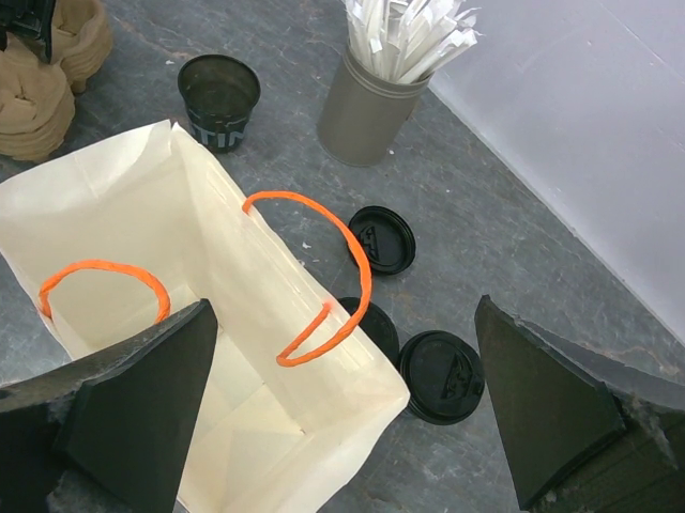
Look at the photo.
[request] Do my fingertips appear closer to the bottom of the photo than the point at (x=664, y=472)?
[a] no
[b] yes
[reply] [a]
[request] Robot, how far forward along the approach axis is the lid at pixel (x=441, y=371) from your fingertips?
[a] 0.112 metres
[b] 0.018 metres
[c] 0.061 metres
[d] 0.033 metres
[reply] [a]
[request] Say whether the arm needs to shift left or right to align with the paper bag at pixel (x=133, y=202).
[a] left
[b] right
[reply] [a]
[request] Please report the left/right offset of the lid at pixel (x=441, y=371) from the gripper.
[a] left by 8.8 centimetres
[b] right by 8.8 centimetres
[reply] [b]
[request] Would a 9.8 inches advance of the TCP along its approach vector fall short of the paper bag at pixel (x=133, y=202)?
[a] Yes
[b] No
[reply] [b]
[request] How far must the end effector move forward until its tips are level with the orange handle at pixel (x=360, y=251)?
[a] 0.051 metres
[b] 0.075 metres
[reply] [a]
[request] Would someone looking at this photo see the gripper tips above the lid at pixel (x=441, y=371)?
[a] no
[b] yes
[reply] [b]
